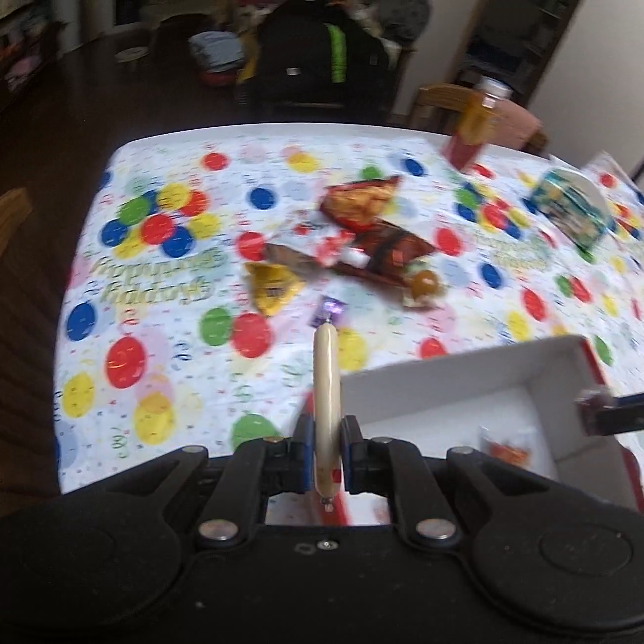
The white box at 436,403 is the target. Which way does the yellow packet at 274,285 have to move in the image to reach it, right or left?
right

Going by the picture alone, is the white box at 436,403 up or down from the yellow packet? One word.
down

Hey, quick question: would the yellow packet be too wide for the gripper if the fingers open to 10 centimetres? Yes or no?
no

